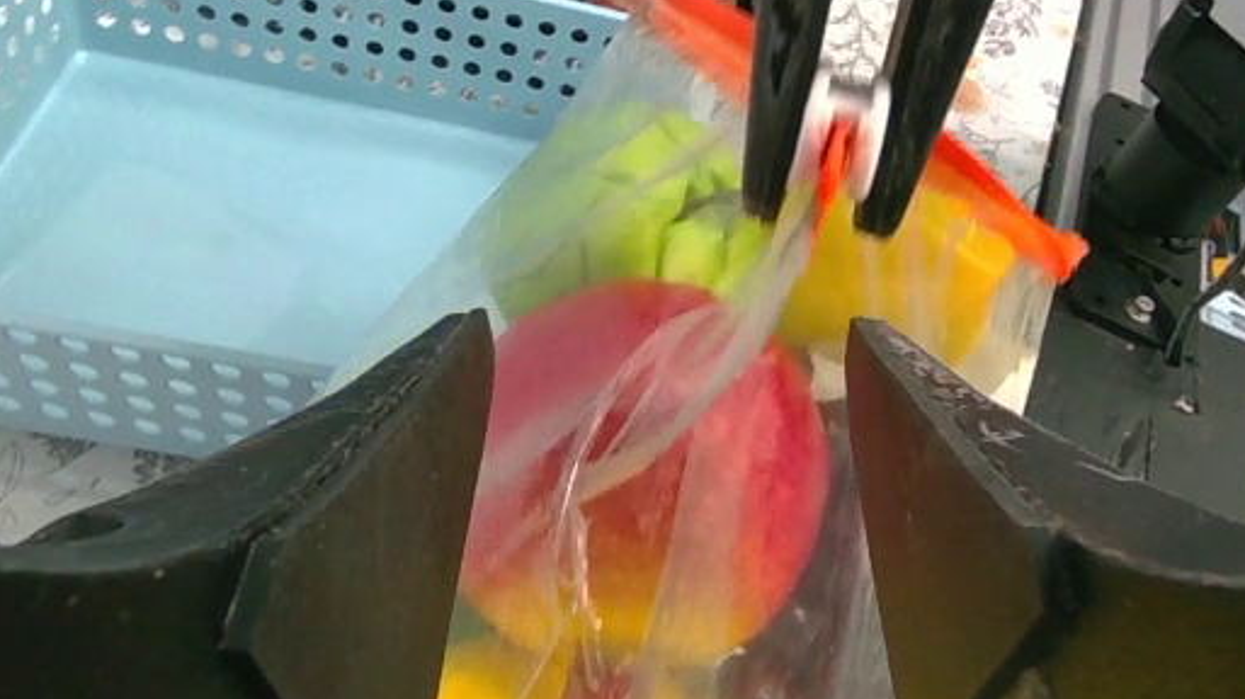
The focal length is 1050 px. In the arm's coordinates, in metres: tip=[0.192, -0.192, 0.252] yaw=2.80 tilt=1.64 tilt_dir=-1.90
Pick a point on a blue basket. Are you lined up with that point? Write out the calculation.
Blue basket: pixel (241, 108)
Where the gripper would land if it went straight down: (664, 341)
Gap right in the picture ≈ -0.148 m
Gap up in the picture ≈ 0.277 m
Picture right, in the arm's axes = (cos(yaw), sin(yaw)) = (cos(2.80), sin(2.80)) = (-0.942, 0.335)
Picture up, in the arm's axes = (-sin(yaw), cos(yaw)) = (-0.335, -0.942)
Move = gap right × picture right + gap up × picture up = -0.148 × (-0.942, 0.335) + 0.277 × (-0.335, -0.942) = (0.047, -0.311) m
New position = tip + move = (0.192, -0.192) + (0.047, -0.311) = (0.239, -0.503) m
Distance to move = √(0.047² + (-0.311)²) = 0.315 m
Lined up (within 0.02 m)? 0.315 ≥ 0.02, so no
